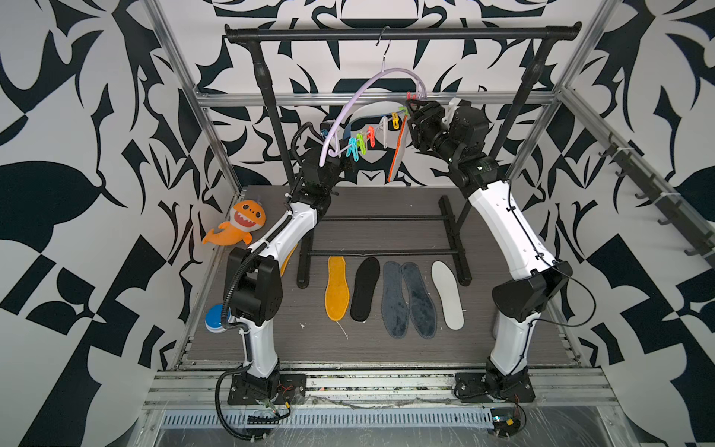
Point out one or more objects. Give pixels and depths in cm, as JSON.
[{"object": "black foam insole", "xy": [368, 273], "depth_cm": 97.9}, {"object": "white cable duct", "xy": [444, 417], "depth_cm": 71.9}, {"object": "black garment rack", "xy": [546, 33], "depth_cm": 53.4}, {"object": "orange shark plush toy", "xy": [247, 216], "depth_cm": 102.4}]
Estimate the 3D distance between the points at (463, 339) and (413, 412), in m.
0.253
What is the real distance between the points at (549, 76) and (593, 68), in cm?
11.5
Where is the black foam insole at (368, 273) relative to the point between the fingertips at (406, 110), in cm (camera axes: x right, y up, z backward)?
-8.5, -46.0, -27.2
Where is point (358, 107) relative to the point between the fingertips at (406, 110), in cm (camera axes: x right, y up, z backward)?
-12.0, 3.9, -7.7
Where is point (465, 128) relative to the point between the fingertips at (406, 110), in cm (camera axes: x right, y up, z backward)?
8.4, -9.9, 17.2
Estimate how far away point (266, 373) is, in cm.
63.2
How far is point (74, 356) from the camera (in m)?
0.544
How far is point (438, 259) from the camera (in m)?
1.008
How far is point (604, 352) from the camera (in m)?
0.779
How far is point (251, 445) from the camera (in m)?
0.679
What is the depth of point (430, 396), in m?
0.746
